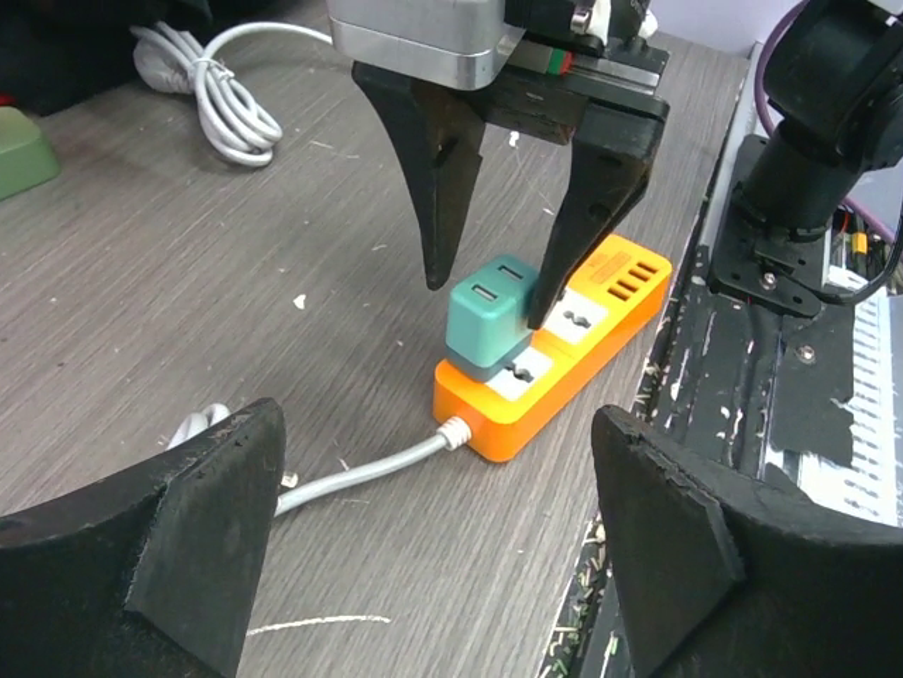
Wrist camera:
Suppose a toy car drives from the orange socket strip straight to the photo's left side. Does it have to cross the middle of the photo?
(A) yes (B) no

(A) yes

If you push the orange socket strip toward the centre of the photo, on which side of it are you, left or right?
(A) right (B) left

(A) right

